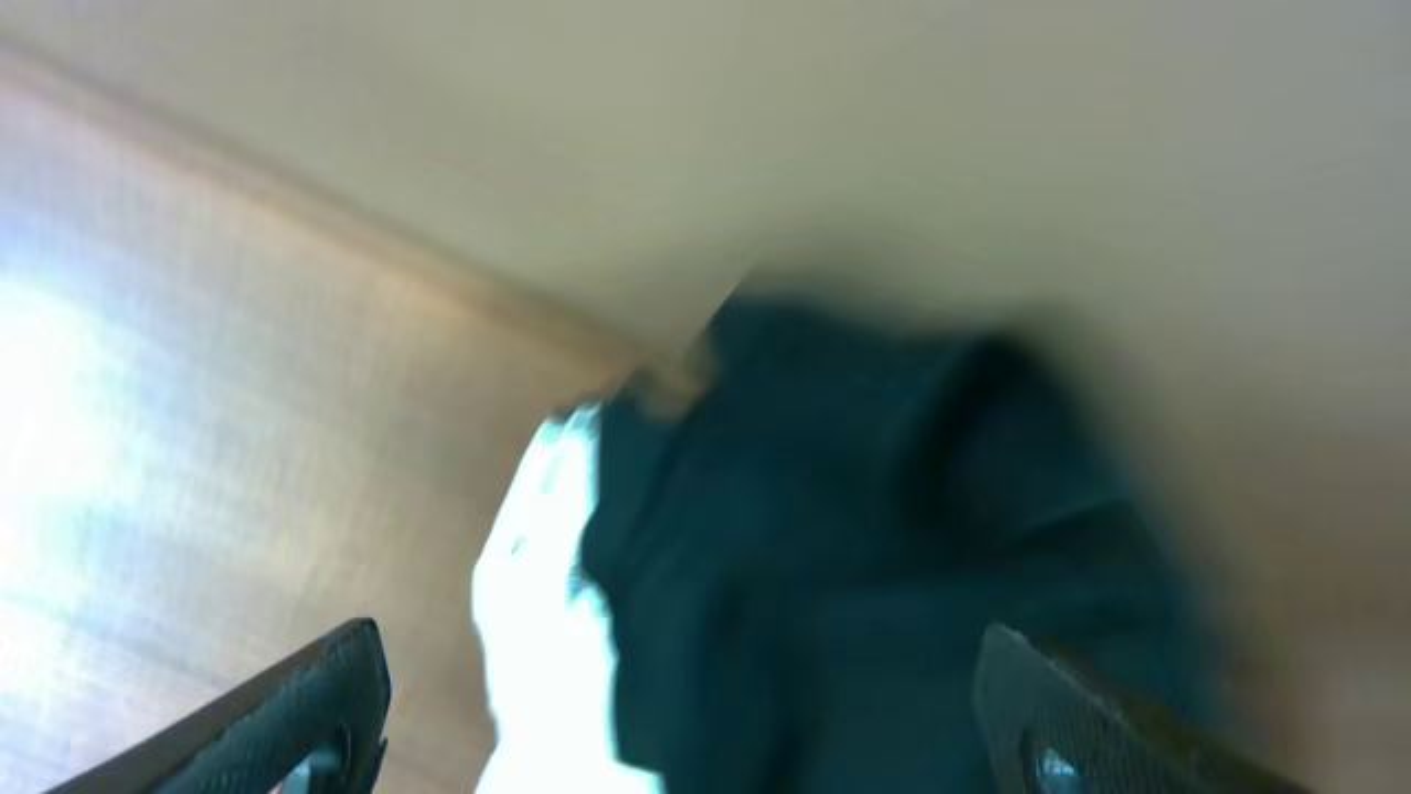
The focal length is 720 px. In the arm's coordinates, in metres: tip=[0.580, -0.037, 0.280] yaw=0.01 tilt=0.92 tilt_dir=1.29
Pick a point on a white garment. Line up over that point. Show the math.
White garment: pixel (541, 616)
Going straight down, the gripper lands at: (507, 702)
Error right in the picture ≈ 0.007 m
Error up in the picture ≈ 0.030 m
Picture right, in the arm's axes = (cos(yaw), sin(yaw)) = (cos(0.01), sin(0.01)) = (1.000, 0.010)
Picture up, in the arm's axes = (-sin(yaw), cos(yaw)) = (-0.010, 1.000)
Move = error right * picture right + error up * picture up = 0.007 * (1.000, 0.010) + 0.030 * (-0.010, 1.000) = (0.007, 0.030) m
Target = tip + move = (0.580, -0.037) + (0.007, 0.030) = (0.587, -0.007) m
Distance to move = sqrt(0.007^2 + 0.030^2) = 0.031 m
Already lined up (within 0.02 m)? 0.031 >= 0.02, so no
